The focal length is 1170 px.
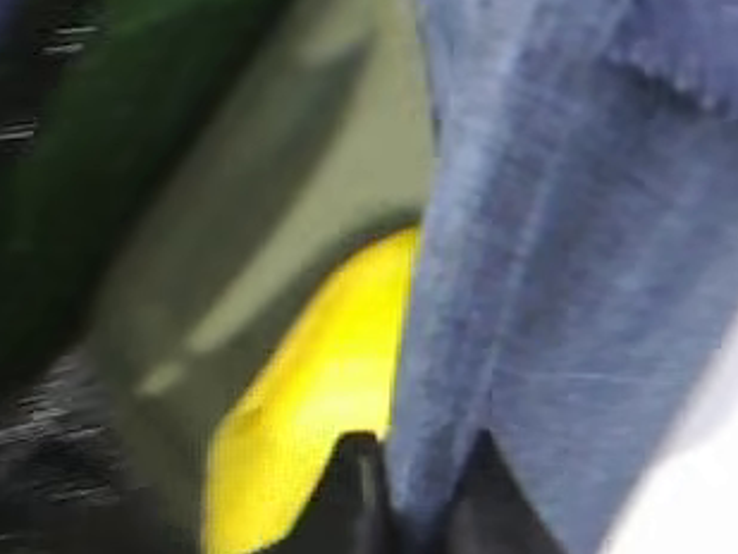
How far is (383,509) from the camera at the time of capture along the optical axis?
0.327 ft

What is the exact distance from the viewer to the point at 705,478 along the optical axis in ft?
0.805

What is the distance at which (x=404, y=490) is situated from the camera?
0.103m

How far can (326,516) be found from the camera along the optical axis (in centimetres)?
9.7

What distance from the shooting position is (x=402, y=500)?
10.2 cm

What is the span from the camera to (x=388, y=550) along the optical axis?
0.096 meters
